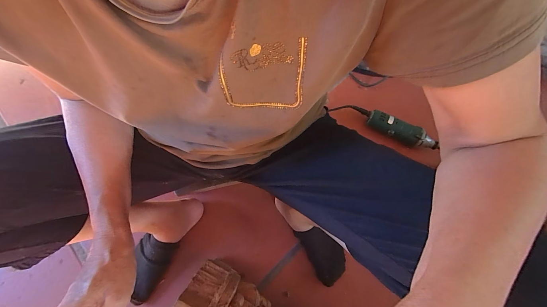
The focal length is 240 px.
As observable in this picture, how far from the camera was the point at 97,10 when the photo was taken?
0.535ft

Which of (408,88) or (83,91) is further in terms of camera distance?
(408,88)

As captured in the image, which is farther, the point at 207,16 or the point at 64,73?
the point at 64,73

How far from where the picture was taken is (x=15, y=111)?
674mm

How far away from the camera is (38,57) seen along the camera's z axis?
19.7cm

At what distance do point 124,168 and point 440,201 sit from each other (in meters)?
0.36

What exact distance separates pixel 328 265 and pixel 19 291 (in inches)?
25.81

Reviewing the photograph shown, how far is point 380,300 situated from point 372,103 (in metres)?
0.61

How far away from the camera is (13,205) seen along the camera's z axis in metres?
0.28

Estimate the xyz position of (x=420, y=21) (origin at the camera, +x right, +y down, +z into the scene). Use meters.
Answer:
(0.096, -0.086, 0.154)

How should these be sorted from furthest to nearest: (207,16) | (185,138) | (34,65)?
(185,138), (34,65), (207,16)

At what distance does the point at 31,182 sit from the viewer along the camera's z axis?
0.30 metres

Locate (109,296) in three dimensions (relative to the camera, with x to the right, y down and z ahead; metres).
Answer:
(-0.160, 0.140, 0.231)

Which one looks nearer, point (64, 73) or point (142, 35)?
point (142, 35)

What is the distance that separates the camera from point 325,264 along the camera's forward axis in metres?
0.52

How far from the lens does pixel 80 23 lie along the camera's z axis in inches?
6.77

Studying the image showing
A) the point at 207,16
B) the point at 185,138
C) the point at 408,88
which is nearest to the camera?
the point at 207,16

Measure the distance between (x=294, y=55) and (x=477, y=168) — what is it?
0.17 m

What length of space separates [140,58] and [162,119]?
3.33 inches

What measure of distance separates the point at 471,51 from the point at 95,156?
0.39 metres

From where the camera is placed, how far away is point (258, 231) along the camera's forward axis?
1.953 feet

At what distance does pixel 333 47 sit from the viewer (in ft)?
0.61

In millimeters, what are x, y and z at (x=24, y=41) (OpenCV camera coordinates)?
(-194, -88, 184)
